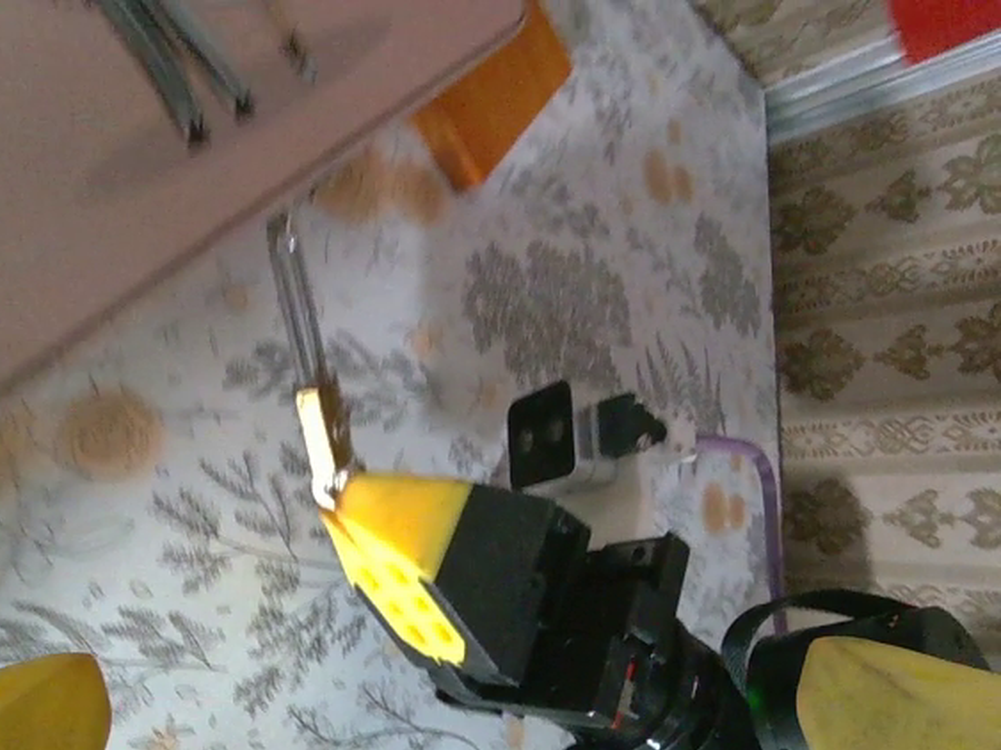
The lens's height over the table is 21.9 cm.
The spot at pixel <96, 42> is 8.5 cm above the table.
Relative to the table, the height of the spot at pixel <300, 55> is 8.5 cm.
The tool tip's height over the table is 15.1 cm.
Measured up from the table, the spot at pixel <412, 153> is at 0.0 cm.
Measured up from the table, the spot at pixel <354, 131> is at 8.6 cm.
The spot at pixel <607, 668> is 10.9 cm above the table.
